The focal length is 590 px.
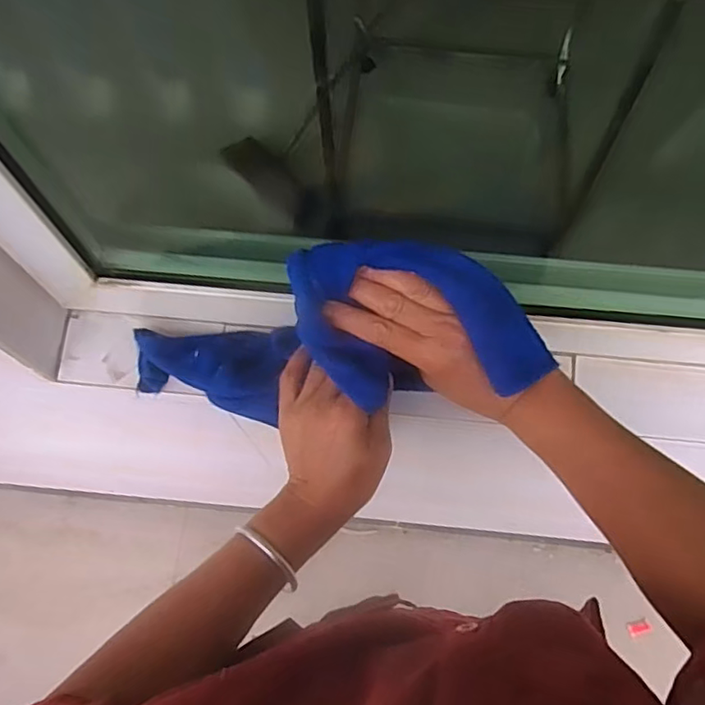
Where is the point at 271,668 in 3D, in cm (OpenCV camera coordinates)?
(-4.1, 15.9, 28.0)

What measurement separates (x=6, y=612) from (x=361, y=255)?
146.2 centimetres

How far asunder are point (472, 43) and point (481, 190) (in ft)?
1.289

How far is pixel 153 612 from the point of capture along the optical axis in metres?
0.385

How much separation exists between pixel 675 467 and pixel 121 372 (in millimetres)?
476

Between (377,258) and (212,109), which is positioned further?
(212,109)

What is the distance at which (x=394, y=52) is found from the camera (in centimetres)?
173.2

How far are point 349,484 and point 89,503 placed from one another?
3.953ft

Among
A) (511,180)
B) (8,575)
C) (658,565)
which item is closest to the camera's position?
(658,565)

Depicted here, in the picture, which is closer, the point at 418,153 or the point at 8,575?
the point at 8,575

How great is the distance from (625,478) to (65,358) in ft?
1.666

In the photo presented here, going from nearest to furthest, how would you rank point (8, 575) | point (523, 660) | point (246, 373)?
point (523, 660) < point (246, 373) < point (8, 575)

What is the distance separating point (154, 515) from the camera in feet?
4.542

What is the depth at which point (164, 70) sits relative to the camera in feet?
5.595

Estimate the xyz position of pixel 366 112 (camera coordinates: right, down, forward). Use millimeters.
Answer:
(43, -664, 1758)

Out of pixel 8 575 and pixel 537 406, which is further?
pixel 8 575

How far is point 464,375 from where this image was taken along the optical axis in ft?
1.393

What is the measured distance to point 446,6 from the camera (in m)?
1.689

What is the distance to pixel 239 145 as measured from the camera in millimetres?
1803

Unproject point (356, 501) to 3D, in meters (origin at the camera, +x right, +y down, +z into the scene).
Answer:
(0.003, 0.114, 0.436)

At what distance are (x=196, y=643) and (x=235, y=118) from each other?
1.634 m

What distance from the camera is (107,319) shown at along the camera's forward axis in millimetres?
605

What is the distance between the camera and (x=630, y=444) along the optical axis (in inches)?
15.68
